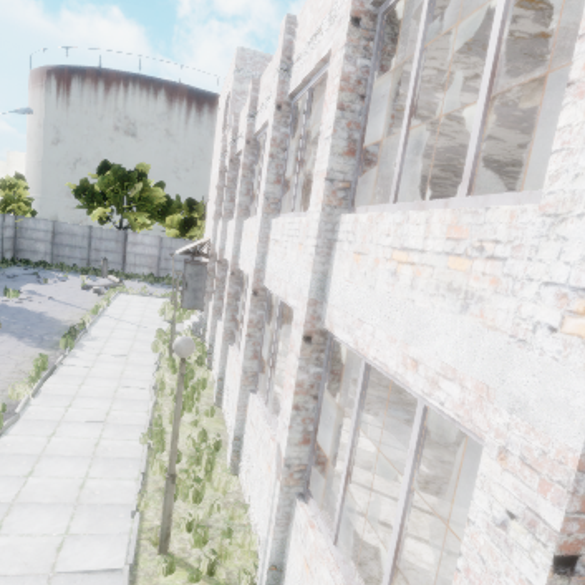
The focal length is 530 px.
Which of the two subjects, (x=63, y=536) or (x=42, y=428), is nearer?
(x=63, y=536)

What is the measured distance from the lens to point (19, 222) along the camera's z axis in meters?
46.0

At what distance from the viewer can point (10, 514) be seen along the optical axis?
851 cm

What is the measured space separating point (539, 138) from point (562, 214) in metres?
10.5

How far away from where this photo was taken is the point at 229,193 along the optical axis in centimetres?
1930

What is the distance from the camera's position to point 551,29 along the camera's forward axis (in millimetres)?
6575

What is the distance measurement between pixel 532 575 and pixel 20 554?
7.85 m

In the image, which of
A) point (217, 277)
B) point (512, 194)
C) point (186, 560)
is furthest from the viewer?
point (217, 277)

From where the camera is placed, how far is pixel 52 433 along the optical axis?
1197 centimetres

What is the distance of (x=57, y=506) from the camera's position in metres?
8.93

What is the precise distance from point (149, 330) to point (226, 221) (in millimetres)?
8356

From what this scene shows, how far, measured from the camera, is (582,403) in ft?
6.51

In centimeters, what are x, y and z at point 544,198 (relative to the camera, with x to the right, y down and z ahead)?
(114, -41, 242)

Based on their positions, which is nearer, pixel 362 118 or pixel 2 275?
pixel 362 118

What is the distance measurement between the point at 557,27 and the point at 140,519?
9.33 metres

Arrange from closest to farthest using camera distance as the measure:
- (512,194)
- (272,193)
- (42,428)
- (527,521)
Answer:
(527,521), (512,194), (272,193), (42,428)

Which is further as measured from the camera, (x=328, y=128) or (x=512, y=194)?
(x=328, y=128)

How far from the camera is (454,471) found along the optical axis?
975 cm

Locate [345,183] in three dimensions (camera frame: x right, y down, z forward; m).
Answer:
(0.62, -1.21, 6.25)

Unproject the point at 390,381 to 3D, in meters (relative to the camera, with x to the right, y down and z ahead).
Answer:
(3.10, 2.88, 16.36)

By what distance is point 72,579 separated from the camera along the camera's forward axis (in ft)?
23.3

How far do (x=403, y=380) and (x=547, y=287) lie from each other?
6.06 ft

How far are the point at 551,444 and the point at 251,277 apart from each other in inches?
360
